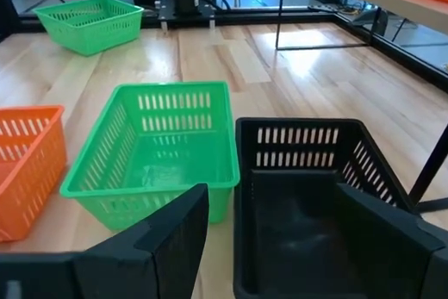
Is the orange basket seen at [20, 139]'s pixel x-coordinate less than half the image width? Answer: Yes
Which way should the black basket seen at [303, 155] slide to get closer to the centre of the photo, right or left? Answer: Left
